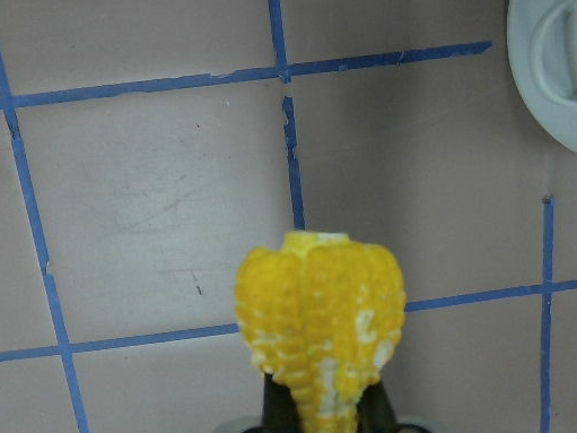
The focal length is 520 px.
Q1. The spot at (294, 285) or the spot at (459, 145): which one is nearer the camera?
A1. spot at (294, 285)

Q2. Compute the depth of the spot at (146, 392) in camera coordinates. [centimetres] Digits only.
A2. 53.0

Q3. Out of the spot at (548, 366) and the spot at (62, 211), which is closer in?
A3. spot at (62, 211)

